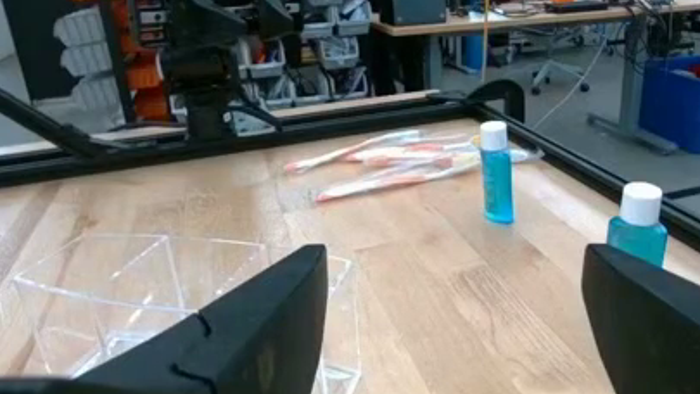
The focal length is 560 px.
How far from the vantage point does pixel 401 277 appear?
1.405ft

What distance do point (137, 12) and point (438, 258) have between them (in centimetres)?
35.0

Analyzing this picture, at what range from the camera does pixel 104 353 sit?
381 millimetres

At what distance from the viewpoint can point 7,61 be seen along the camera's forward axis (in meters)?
4.831

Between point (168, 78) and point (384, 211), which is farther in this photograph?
point (168, 78)

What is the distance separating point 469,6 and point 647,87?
1.131 metres

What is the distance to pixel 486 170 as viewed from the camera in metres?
0.484

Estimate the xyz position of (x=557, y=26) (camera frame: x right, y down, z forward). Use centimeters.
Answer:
(88.7, -72.7, 227.9)

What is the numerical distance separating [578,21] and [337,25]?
3.383ft

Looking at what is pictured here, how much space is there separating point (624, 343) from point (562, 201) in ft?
1.505

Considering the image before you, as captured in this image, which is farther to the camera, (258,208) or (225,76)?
(225,76)

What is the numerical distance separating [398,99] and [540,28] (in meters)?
1.677

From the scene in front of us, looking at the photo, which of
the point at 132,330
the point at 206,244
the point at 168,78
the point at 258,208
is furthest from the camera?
the point at 168,78

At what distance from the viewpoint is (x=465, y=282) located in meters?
0.412

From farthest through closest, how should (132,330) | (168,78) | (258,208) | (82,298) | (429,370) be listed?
1. (168,78)
2. (258,208)
3. (82,298)
4. (132,330)
5. (429,370)

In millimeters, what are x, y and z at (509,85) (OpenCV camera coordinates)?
(230, -161, 781)

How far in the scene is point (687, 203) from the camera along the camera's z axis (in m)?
2.193

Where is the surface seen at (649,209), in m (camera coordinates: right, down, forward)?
(0.179, 0.008, 0.319)

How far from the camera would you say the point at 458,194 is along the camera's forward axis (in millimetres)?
551

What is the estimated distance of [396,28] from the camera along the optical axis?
218.6 cm

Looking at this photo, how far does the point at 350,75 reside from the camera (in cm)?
229.3

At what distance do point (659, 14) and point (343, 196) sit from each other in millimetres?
2525

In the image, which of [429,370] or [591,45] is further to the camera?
[591,45]
